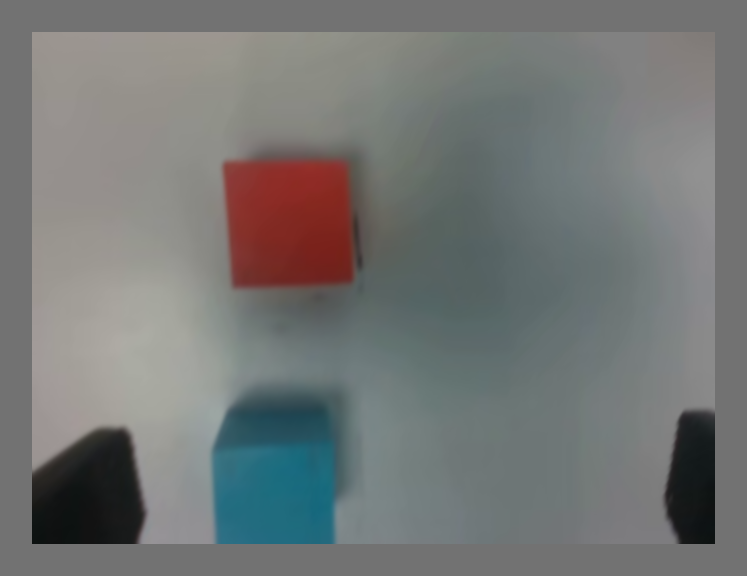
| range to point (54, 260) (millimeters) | 242 |
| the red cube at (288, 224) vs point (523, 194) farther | point (523, 194) |
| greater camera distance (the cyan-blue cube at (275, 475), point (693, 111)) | point (693, 111) |
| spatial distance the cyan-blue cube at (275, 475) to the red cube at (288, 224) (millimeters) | 83 |
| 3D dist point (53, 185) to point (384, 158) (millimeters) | 123 |
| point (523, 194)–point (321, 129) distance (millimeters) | 85 |
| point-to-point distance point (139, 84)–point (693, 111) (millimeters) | 220 |
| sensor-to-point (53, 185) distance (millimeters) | 240 |
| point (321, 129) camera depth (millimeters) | 252 |
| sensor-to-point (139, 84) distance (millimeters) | 242 |
